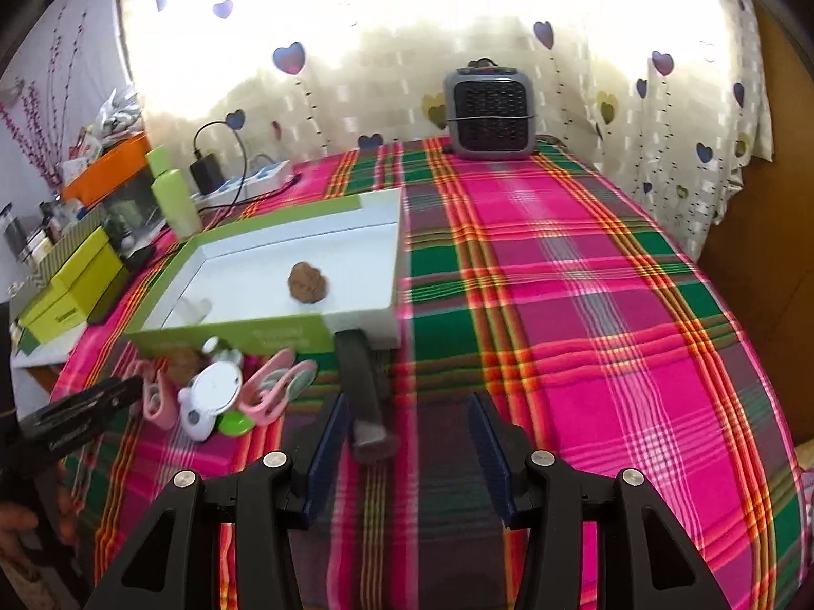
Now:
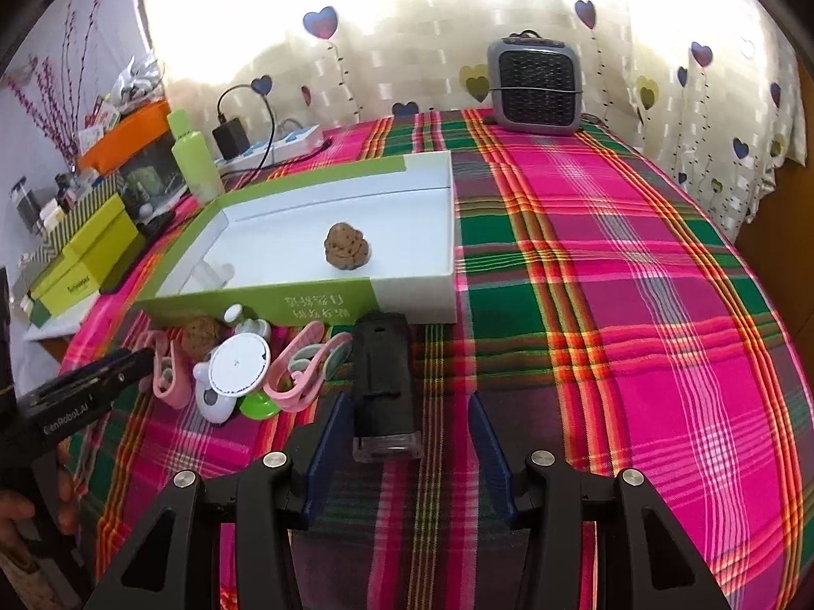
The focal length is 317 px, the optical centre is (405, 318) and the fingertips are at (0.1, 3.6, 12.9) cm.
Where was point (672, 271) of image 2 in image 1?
[613, 286]
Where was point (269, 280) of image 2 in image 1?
[241, 314]
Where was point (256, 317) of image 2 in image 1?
[231, 347]
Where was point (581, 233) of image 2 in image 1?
[523, 257]
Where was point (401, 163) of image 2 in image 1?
[357, 202]
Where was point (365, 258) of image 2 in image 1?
[323, 293]
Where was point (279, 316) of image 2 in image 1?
[250, 346]
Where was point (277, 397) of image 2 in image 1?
[252, 413]
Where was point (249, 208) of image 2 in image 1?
[223, 246]
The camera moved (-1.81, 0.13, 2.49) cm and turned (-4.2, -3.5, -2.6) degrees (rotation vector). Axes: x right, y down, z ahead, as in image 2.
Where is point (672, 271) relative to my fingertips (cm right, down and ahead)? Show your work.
Same point in image 1: (613, 286)
Lens distortion: too large to triangulate
Depth: about 15.3 cm
Right of the camera: about 17.8 cm
Down from the camera: about -3.1 cm
From the fingertips = (right, down, depth) - fingertips = (17.8, -3.1, 15.3) - (0.1, 3.6, 12.9) = (17.7, -6.7, 2.4) cm
If I closed now, would that point be between the fingertips? no
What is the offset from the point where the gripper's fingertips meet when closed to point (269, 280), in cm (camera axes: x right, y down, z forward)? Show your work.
Same point in image 1: (241, 314)
Lens distortion: too large to triangulate
Depth: about 21.3 cm
Right of the camera: about -9.8 cm
Down from the camera: about -2.8 cm
From the fingertips = (right, down, depth) - fingertips = (-9.8, -2.8, 21.3) - (0.1, 3.6, 12.9) = (-9.9, -6.4, 8.4) cm
If I closed now, would that point be between the fingertips? no
